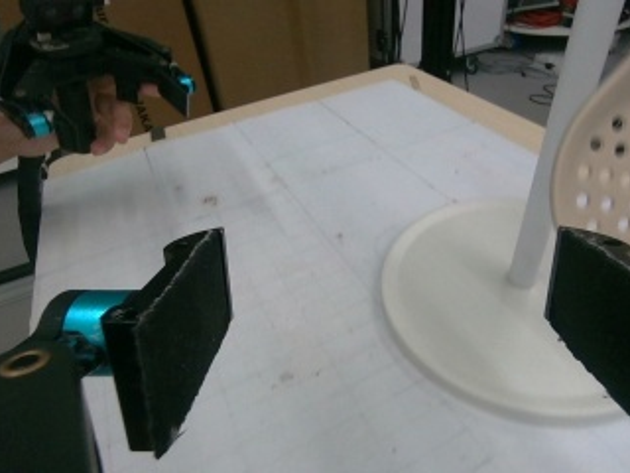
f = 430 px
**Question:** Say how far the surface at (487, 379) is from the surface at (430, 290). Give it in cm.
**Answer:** 8 centimetres

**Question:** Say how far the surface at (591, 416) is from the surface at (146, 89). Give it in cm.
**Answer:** 40 centimetres

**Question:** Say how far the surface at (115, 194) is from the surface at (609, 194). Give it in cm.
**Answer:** 48 centimetres

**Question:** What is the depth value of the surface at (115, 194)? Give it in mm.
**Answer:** 502 millimetres

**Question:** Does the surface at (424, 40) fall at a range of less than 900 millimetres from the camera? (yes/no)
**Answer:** no

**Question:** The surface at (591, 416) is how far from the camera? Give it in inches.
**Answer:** 9 inches

